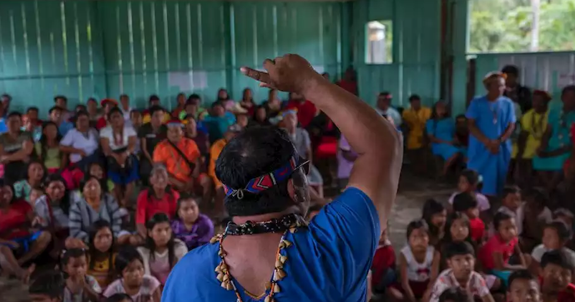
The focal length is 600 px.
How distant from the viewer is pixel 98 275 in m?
4.38

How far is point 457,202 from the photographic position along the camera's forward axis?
4939mm

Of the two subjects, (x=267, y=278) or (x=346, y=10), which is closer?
(x=267, y=278)

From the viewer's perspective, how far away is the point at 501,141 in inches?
246

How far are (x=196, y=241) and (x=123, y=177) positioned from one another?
2271 millimetres

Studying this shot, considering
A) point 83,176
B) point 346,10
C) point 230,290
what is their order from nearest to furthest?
point 230,290, point 83,176, point 346,10

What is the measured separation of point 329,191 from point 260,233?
6.74m

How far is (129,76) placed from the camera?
39.1 ft

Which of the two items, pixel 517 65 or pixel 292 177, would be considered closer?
pixel 292 177

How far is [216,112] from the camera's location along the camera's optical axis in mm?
8777

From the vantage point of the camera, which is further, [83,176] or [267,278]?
[83,176]

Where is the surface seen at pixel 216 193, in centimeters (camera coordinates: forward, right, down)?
(677, -79, 48)

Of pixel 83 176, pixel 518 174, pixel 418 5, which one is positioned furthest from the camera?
pixel 418 5

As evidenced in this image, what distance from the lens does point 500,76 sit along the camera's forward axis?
242 inches

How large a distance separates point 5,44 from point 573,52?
367 inches

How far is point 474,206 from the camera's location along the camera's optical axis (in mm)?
4899

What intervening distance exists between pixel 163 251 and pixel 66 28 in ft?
27.4

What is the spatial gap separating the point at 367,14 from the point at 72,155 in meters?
6.95

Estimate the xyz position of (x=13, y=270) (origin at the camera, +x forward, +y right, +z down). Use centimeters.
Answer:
(516, -233, 102)

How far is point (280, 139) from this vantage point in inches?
52.1

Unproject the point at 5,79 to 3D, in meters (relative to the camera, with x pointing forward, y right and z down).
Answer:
(11.04, -5.07, -1.27)

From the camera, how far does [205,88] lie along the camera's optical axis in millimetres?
12445

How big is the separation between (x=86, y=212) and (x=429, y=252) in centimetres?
283
